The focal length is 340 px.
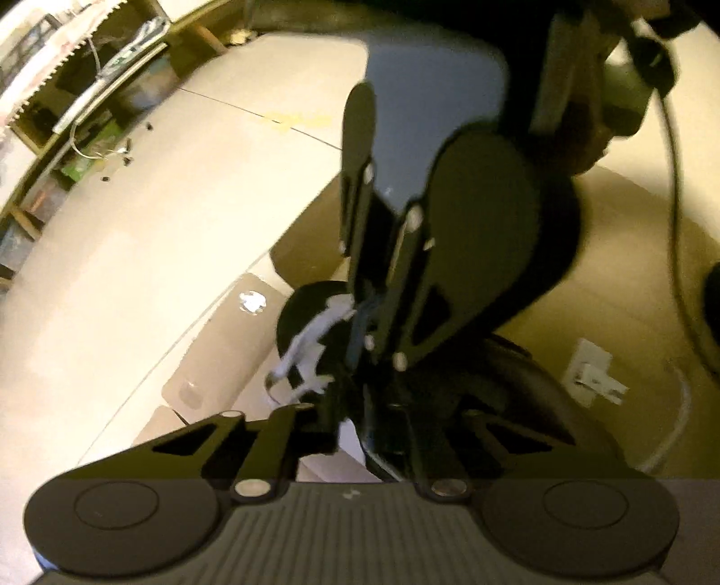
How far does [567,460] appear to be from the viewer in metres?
0.060

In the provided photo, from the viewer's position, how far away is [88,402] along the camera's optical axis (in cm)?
32.6

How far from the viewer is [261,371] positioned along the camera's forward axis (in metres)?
0.256

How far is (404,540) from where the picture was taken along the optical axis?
44 mm

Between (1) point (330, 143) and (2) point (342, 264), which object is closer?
(2) point (342, 264)

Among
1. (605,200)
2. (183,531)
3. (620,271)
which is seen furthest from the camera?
(605,200)

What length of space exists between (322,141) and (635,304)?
0.375 m

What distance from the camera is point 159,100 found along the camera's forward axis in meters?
0.821

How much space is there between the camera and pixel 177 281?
0.351 meters

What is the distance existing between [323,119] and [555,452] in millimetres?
457

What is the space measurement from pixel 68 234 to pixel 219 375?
76.1 cm

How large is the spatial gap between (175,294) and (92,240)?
1.280ft

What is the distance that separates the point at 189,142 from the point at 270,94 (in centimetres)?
18.0

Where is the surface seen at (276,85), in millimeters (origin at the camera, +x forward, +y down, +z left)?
(521, -431, 141)

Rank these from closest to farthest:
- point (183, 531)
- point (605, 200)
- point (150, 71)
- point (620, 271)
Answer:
point (183, 531), point (620, 271), point (605, 200), point (150, 71)

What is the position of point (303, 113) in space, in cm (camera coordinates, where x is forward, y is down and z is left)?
(42.8, -29.2, 7.0)

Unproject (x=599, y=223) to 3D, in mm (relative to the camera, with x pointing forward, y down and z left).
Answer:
(215, -73, -206)

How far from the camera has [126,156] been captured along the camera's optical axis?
2.207 ft

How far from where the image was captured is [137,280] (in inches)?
15.12

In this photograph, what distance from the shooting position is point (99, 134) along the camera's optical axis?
29.88 inches

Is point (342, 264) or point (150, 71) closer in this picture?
point (342, 264)

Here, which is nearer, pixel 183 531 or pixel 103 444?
pixel 183 531

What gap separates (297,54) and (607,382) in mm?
805
